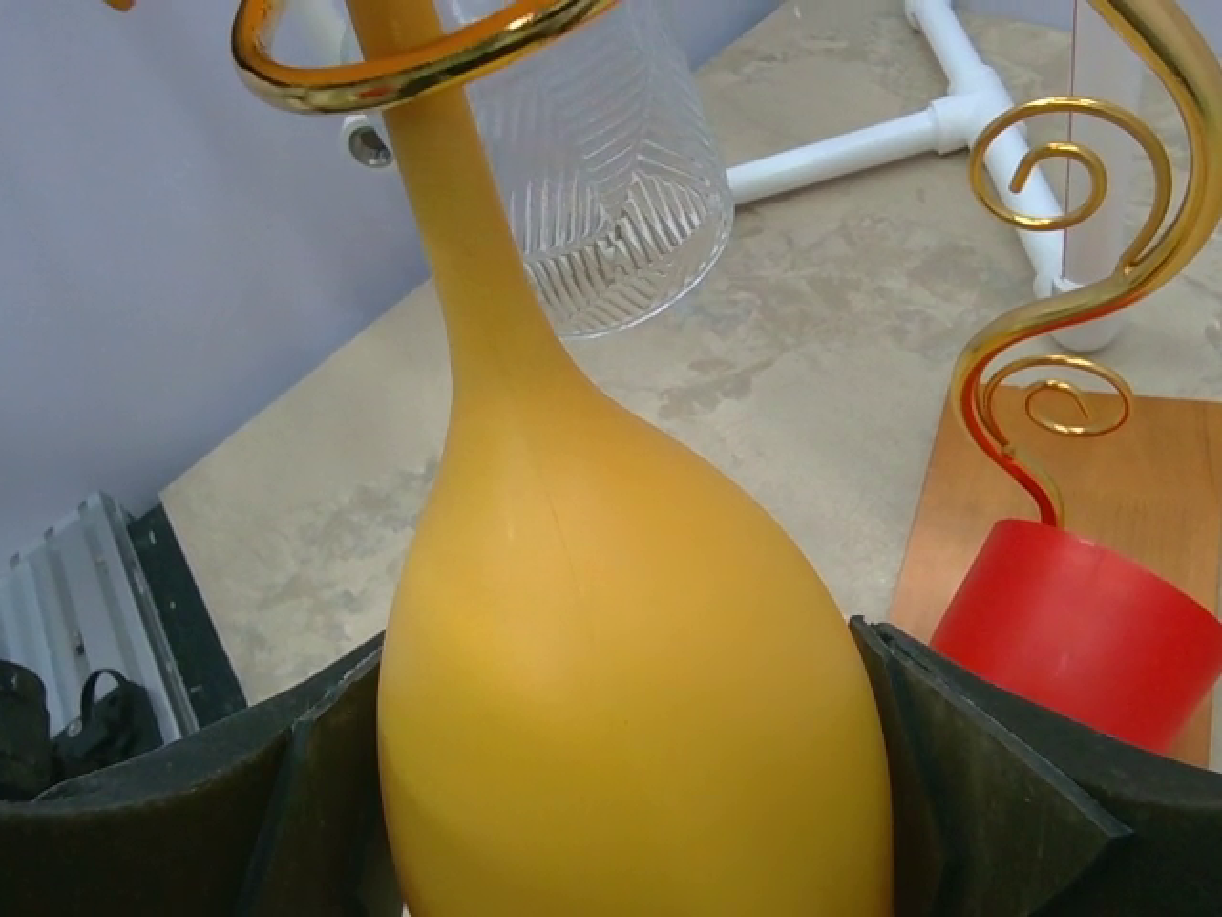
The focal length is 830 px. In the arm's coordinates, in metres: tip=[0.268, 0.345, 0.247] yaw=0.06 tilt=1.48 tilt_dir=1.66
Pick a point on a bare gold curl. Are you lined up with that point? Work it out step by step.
Bare gold curl: pixel (1209, 104)
Where the gripper would land if lowered vertically: (649, 616)
Gap right in the picture ≈ 0.118 m
Gap up in the picture ≈ 0.081 m
Picture right, in the arm's axes = (cos(yaw), sin(yaw)) = (cos(0.06), sin(0.06)) = (0.998, 0.060)
Picture up, in the arm's axes = (-sin(yaw), cos(yaw)) = (-0.060, 0.998)
Move = gap right × picture right + gap up × picture up = 0.118 × (0.998, 0.060) + 0.081 × (-0.060, 0.998) = (0.113, 0.088) m
Goal = tip + move = (0.268, 0.345) + (0.113, 0.088) = (0.381, 0.433) m
Length of the move = √(0.113² + 0.088²) = 0.143 m
Lined up (within 0.02 m)? 0.143 ≥ 0.02, so no
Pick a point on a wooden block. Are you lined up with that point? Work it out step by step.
Wooden block: pixel (1137, 476)
Where the gripper would land if lowered vertically: (649, 616)
Gap right in the picture ≈ 0.148 m
Gap up in the picture ≈ 0.147 m
Picture right, in the arm's axes = (cos(yaw), sin(yaw)) = (cos(0.06), sin(0.06)) = (0.998, 0.060)
Picture up, in the arm's axes = (-sin(yaw), cos(yaw)) = (-0.060, 0.998)
Move = gap right × picture right + gap up × picture up = 0.148 × (0.998, 0.060) + 0.147 × (-0.060, 0.998) = (0.139, 0.156) m
Goal = tip + move = (0.268, 0.345) + (0.139, 0.156) = (0.407, 0.501) m
Length of the move = √(0.139² + 0.156²) = 0.209 m
Lined up (within 0.02 m)? 0.209 ≥ 0.02, so no
